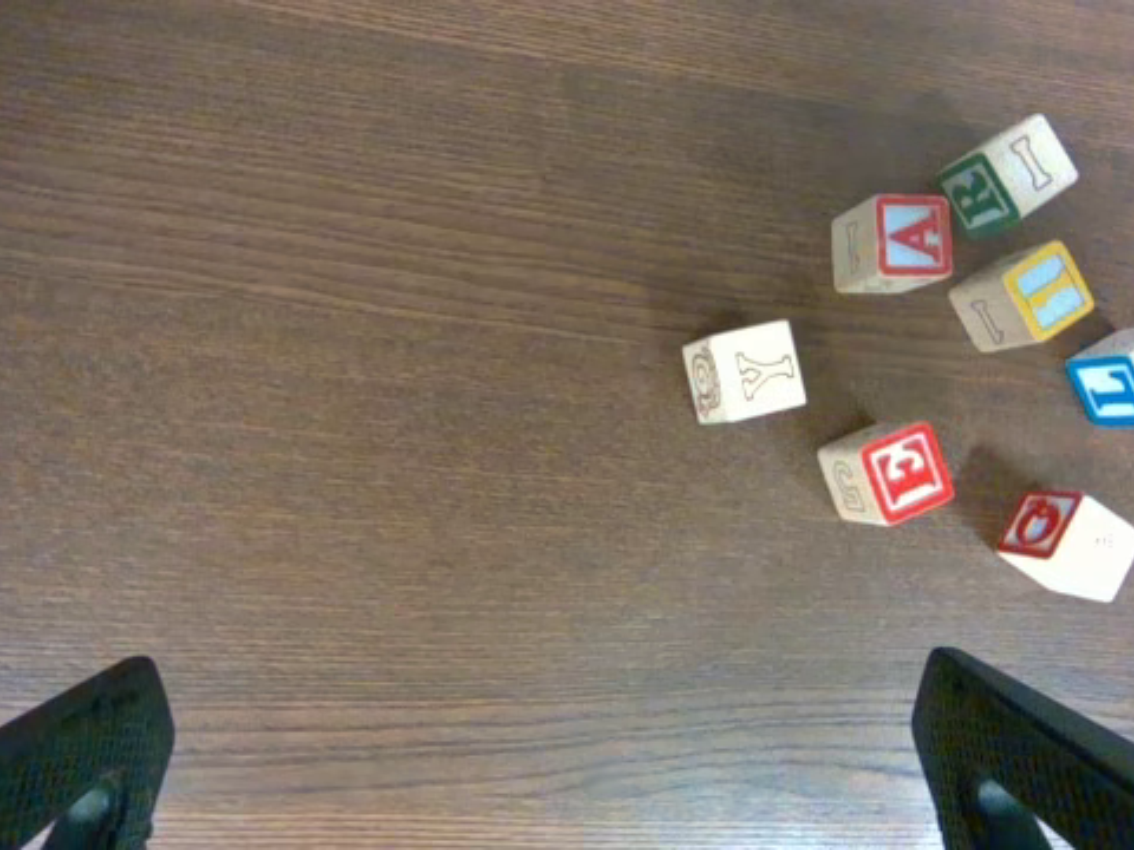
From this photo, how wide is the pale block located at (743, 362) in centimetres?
It's about 3.9 centimetres across.
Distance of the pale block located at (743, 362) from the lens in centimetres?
Its depth is about 26.3 centimetres.
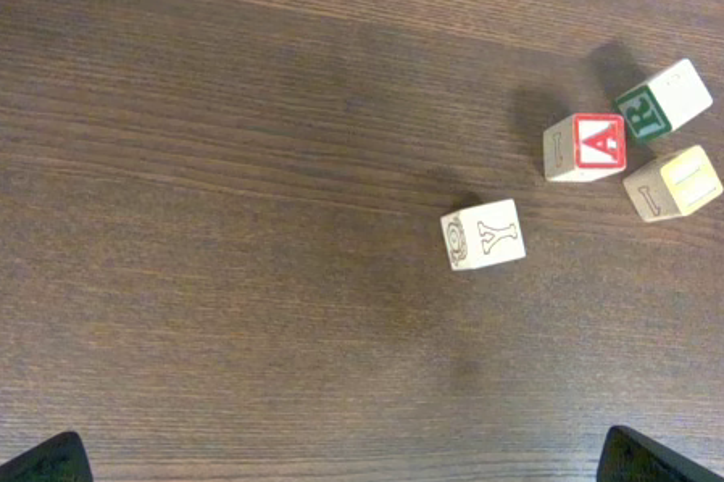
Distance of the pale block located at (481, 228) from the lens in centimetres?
Its depth is about 26.2 centimetres.
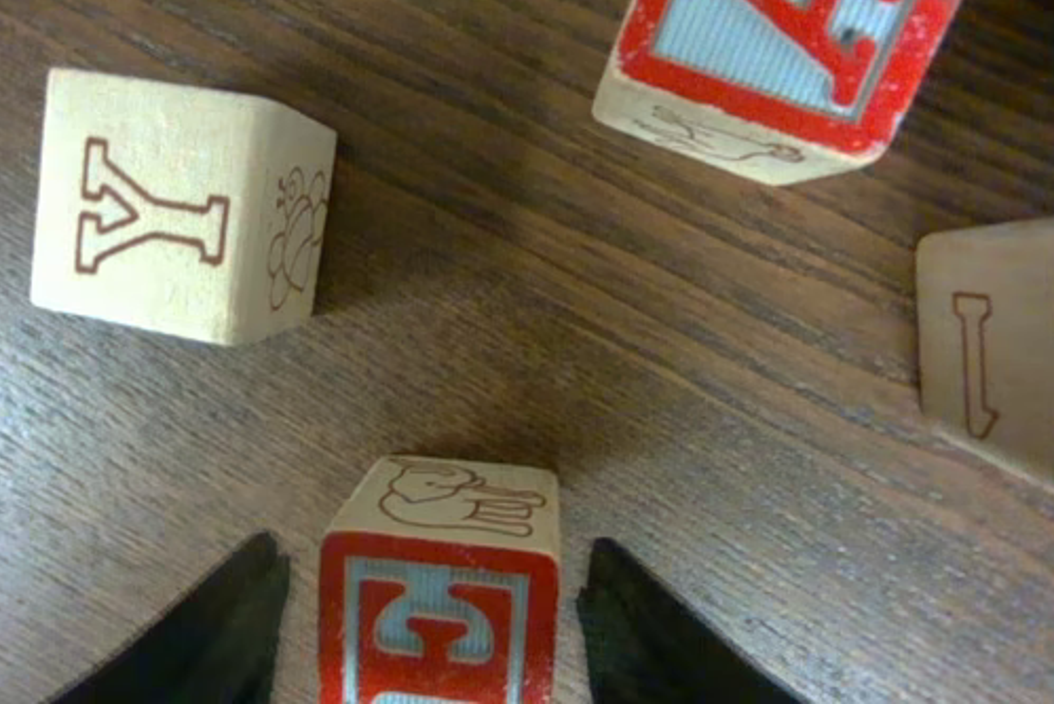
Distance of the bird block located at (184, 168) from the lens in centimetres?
Its depth is about 8.2 centimetres.
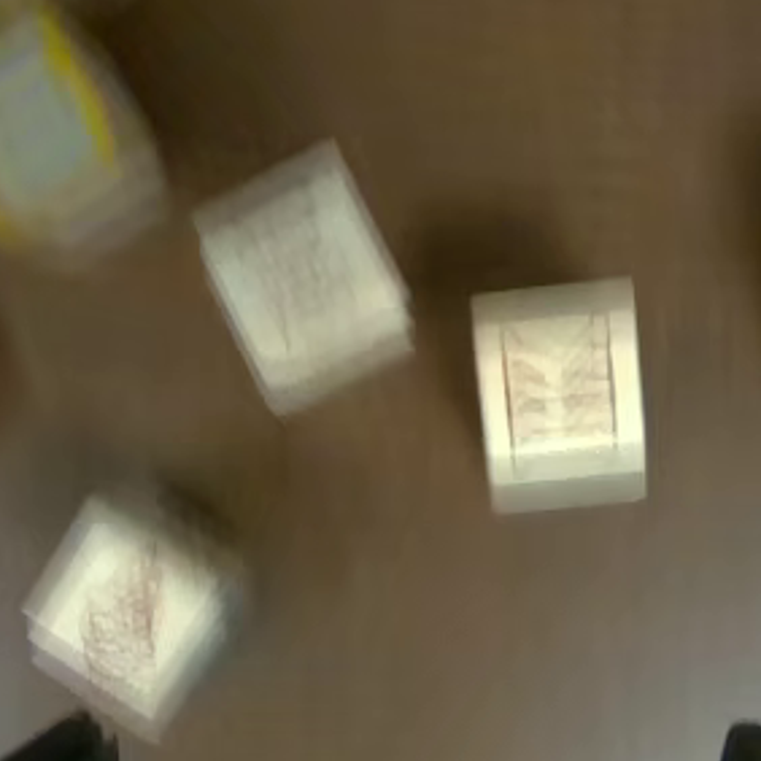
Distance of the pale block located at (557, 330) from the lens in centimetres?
Its depth is about 16.2 centimetres.
